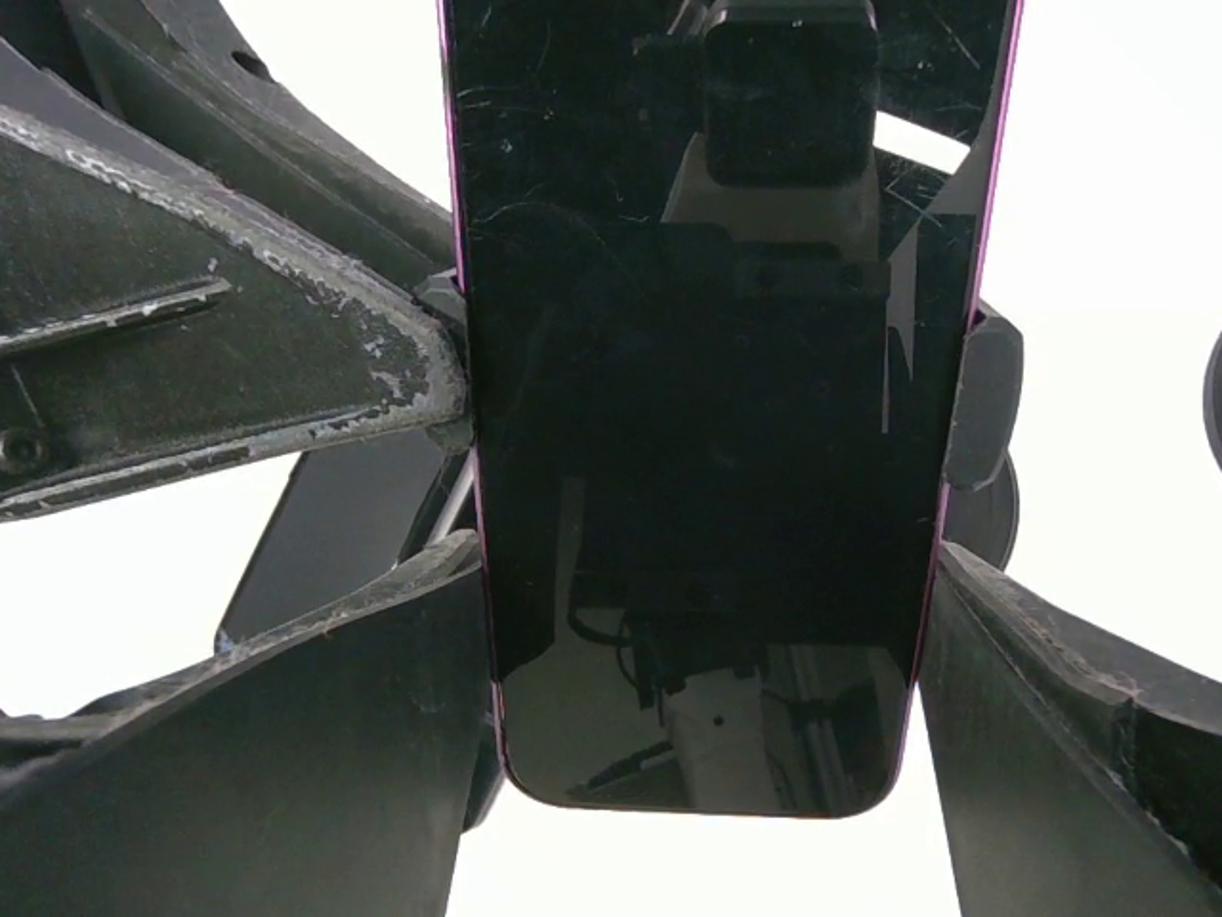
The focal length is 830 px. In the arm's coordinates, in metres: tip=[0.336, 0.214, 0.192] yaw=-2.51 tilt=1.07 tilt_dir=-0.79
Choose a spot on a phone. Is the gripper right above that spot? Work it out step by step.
Phone: at (718, 234)
Where the gripper would land: (707, 555)
Error right in the picture ≈ 0.016 m
Error up in the picture ≈ 0.038 m
Picture right, in the arm's axes = (cos(yaw), sin(yaw)) = (cos(-2.51), sin(-2.51)) = (-0.807, -0.590)
Picture up, in the arm's axes = (-sin(yaw), cos(yaw)) = (0.590, -0.807)
Move = error right · picture right + error up · picture up = 0.016 · (-0.807, -0.590) + 0.038 · (0.590, -0.807) = (0.010, -0.040) m
Target = tip + move = (0.336, 0.214) + (0.010, -0.040) = (0.346, 0.174) m
Distance to move = √(0.010² + (-0.040)²) = 0.041 m
Lined up (within 0.02 m)? 0.041 ≥ 0.02, so no
